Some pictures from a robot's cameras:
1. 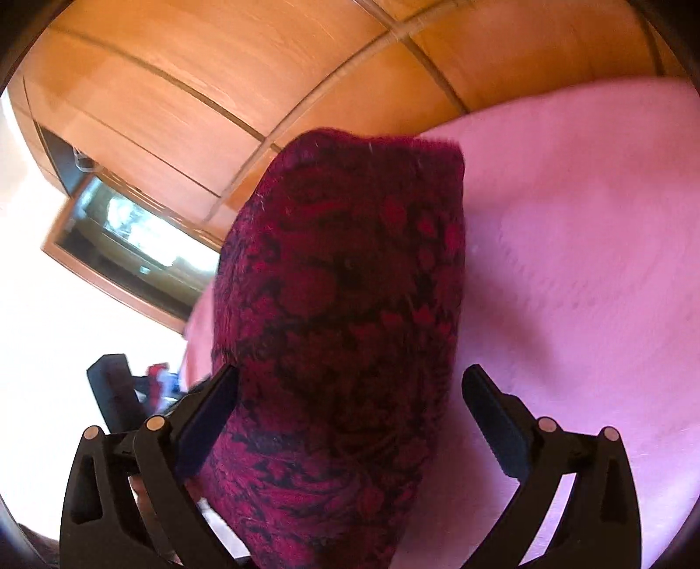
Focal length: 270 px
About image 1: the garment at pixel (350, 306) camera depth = 0.111 meters
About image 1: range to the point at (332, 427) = 0.102 meters
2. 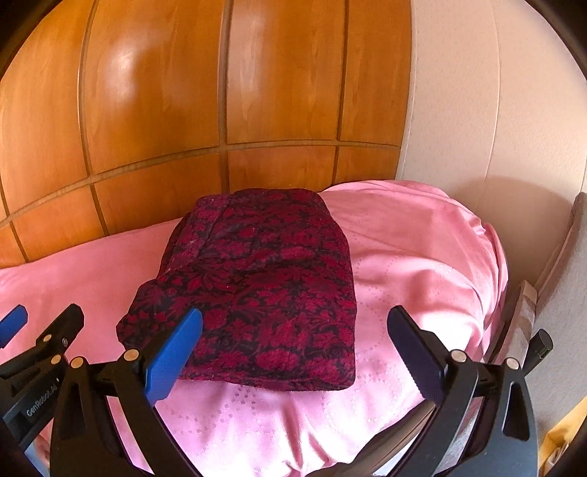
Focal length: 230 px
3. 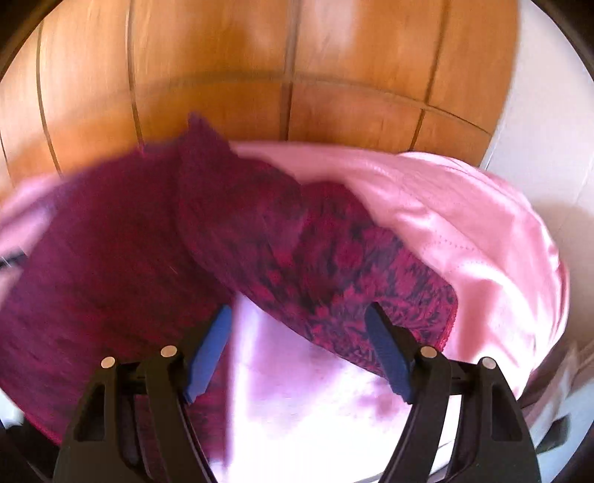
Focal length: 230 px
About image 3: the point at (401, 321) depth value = 0.159 meters
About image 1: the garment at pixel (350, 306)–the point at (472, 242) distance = 0.161 meters
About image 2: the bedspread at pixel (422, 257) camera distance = 0.357 meters
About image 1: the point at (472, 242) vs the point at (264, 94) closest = The point at (472, 242)
